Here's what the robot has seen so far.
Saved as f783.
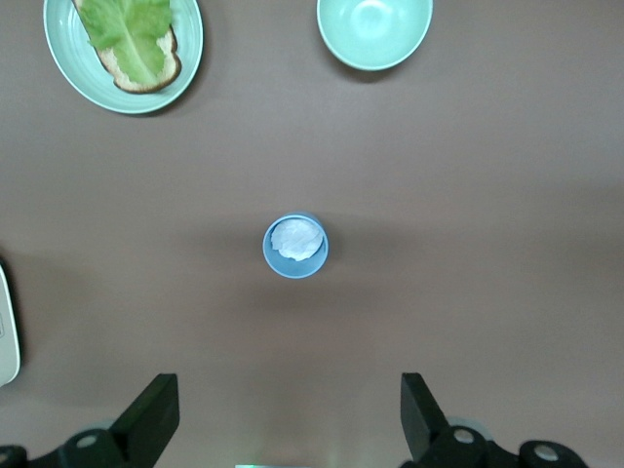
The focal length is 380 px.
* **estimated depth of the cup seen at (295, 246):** 0.540 m
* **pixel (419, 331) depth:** 0.591 m
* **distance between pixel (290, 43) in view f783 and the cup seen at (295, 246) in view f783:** 0.272 m
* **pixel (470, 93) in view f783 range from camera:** 0.508 m
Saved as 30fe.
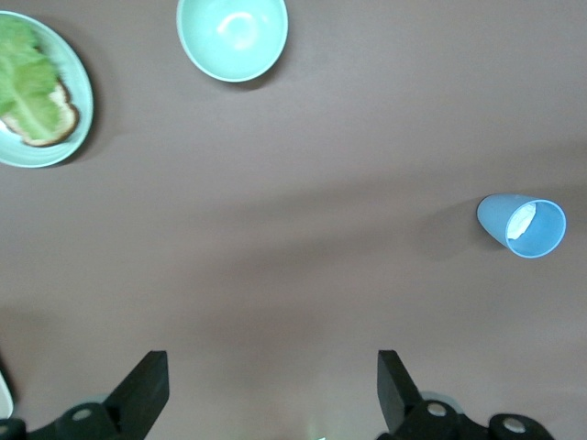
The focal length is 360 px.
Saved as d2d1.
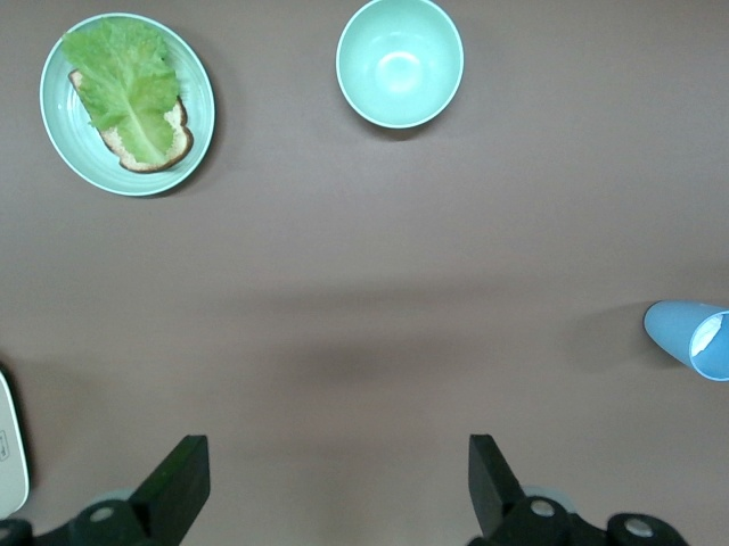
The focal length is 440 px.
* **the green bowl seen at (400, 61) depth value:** 0.503 m
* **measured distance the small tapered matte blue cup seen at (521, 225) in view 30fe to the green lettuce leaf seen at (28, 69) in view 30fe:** 0.710 m
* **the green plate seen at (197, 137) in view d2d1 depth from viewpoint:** 0.520 m
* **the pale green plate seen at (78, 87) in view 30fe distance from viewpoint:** 0.490 m
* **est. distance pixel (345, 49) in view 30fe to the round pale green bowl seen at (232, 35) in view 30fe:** 0.154 m
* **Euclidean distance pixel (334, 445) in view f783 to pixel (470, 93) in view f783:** 0.593 m
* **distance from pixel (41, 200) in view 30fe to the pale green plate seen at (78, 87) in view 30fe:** 0.184 m
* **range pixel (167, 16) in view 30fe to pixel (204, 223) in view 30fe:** 0.290 m
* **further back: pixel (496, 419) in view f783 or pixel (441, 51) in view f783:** pixel (496, 419) in view f783
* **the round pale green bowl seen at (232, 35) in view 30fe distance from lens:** 0.473 m
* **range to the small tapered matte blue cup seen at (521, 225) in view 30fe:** 0.515 m
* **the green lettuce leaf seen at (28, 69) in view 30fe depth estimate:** 0.461 m
